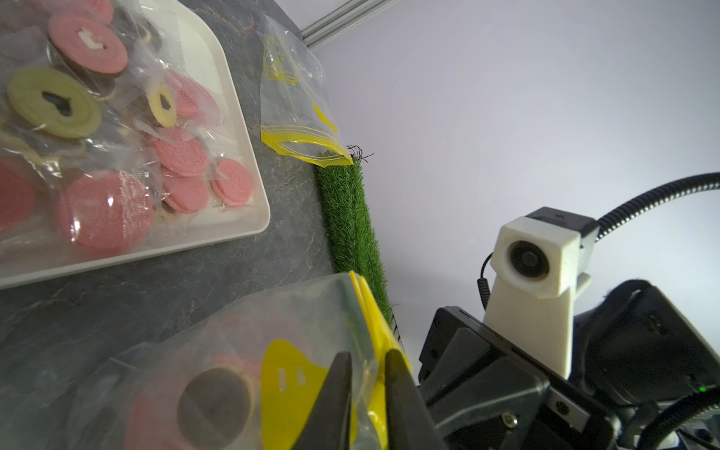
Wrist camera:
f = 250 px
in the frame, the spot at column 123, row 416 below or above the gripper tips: Below
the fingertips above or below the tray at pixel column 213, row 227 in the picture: Below
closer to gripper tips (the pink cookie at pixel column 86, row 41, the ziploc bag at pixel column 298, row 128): The pink cookie
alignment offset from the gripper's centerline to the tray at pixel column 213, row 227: 13.8 centimetres to the left, 2.2 centimetres down
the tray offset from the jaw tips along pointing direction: 14.4 centimetres
